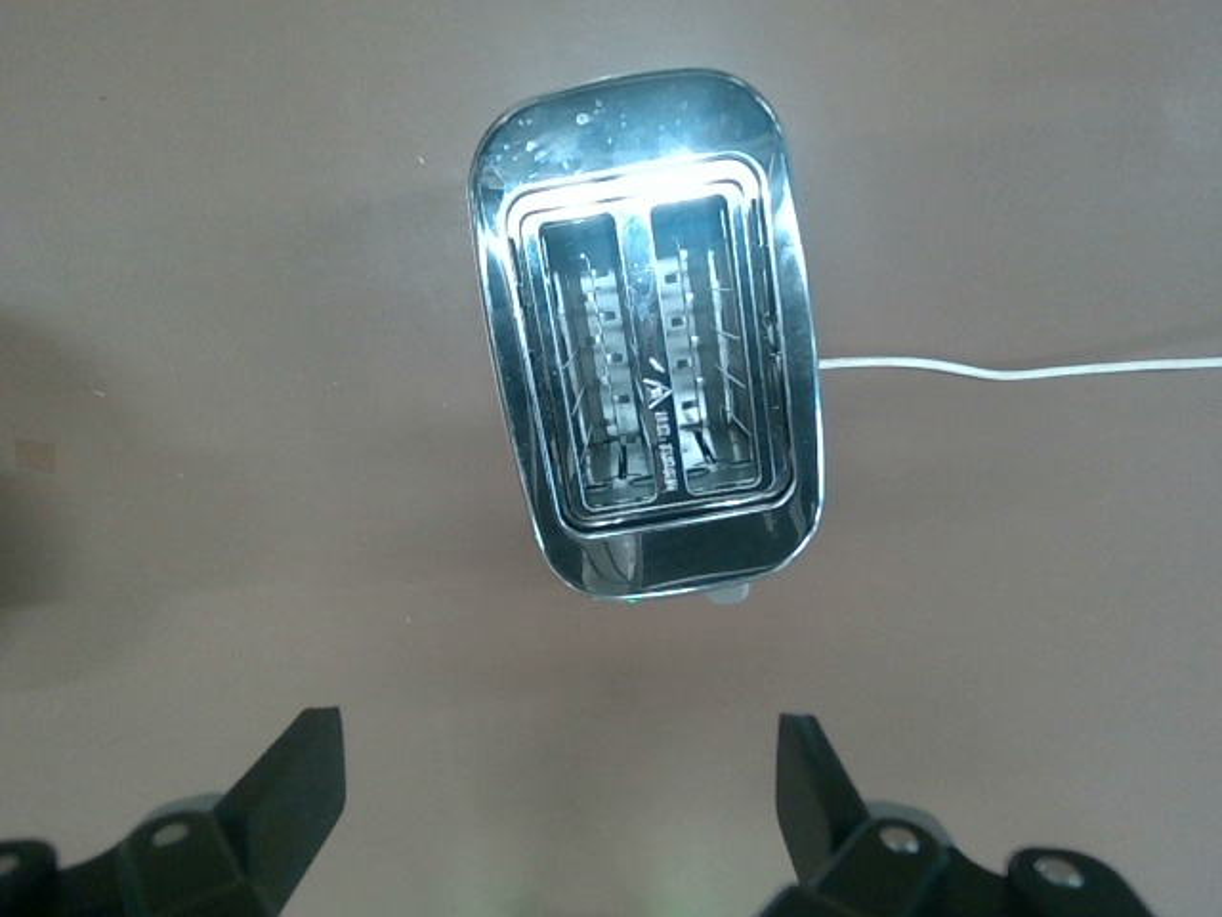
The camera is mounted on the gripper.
What's the camera's distance to the toaster? Measure in centimetres.
About 36 centimetres.
Hey, how wide's the toaster? Measure in centimetres.
About 15 centimetres.
From the image, estimate how long the toaster really is. Measure in centimetres.
About 24 centimetres.
